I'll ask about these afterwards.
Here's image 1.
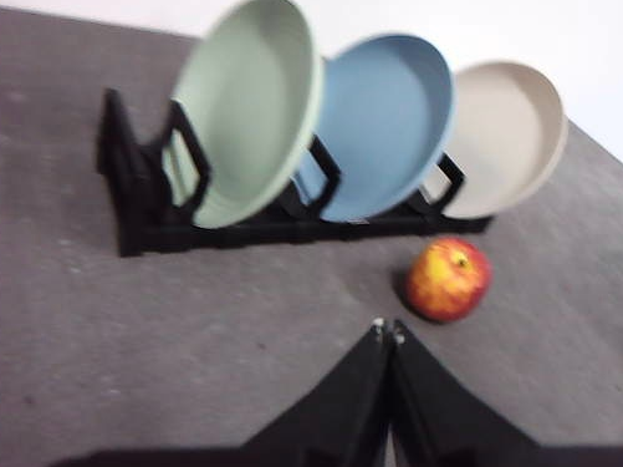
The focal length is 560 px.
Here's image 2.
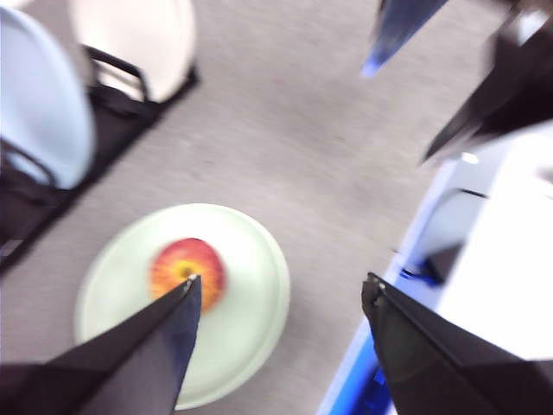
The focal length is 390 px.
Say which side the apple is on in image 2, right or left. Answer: left
